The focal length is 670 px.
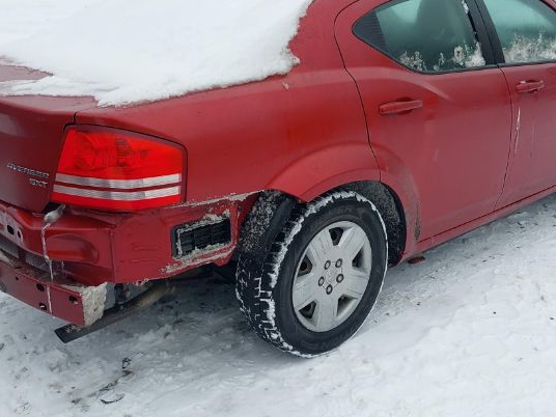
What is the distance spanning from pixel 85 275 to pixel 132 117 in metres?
0.64

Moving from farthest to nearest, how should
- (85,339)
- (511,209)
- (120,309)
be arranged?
(511,209), (85,339), (120,309)

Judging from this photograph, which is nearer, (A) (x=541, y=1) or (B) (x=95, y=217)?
(B) (x=95, y=217)

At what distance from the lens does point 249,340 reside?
10.6ft

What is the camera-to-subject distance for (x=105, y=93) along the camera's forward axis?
248cm

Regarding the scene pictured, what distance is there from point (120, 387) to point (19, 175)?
102 centimetres

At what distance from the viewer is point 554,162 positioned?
401 centimetres

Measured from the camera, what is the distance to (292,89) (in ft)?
8.78

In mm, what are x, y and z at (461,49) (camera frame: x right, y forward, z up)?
(943, 3392, 820)

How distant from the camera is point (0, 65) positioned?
307 centimetres

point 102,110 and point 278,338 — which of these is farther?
point 278,338

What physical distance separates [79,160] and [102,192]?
0.14 m

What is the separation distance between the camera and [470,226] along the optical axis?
11.9 feet

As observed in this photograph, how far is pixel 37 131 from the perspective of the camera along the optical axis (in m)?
2.44

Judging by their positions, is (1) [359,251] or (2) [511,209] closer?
(1) [359,251]

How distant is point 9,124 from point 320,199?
1244 millimetres

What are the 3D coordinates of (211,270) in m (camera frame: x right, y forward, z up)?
(-0.30, 3.04, -0.28)

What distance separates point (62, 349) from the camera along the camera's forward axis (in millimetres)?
3201

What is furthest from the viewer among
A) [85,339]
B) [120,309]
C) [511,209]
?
[511,209]

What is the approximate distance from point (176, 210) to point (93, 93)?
21.1 inches

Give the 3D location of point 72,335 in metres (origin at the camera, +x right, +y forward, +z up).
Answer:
(-0.90, 2.96, -0.56)

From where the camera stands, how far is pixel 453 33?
338 cm

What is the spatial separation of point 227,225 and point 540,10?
8.34ft
